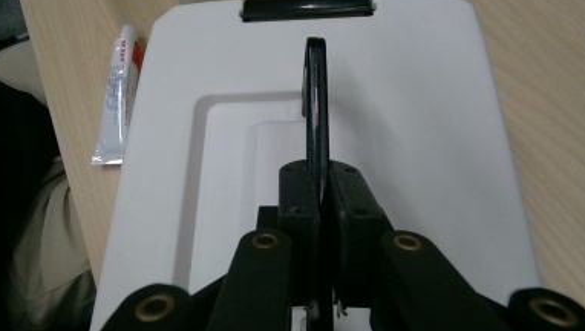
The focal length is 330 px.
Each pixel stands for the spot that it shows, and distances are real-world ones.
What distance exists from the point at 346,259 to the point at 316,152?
0.032m

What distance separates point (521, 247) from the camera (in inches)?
4.20

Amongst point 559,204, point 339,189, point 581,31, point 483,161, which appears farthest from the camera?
point 581,31

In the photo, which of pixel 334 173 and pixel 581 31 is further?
pixel 581 31

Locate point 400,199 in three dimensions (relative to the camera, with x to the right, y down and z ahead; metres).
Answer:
(0.040, 0.013, 0.126)

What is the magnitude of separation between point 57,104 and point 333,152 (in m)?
0.294

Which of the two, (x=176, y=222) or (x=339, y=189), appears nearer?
(x=339, y=189)

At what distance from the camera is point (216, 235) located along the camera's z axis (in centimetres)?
13.4

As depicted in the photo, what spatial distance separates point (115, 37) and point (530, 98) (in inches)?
14.65

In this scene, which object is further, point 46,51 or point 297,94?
point 46,51

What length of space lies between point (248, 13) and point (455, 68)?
0.103 m

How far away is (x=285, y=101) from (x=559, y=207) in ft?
0.683

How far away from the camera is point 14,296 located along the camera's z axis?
334mm

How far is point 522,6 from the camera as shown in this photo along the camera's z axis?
0.284 metres

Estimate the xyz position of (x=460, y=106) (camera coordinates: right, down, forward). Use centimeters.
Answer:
(7.0, -2.5, 14.1)

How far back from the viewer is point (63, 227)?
34.7cm

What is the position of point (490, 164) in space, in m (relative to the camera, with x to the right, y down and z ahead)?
(0.073, 0.000, 0.125)

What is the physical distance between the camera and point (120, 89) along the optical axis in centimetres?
28.1

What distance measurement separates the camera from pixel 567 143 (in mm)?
245

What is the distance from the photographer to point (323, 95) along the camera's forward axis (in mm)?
95

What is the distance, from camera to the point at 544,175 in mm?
240

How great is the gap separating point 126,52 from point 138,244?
0.226 meters

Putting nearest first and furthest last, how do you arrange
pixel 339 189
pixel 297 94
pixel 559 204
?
pixel 339 189, pixel 297 94, pixel 559 204
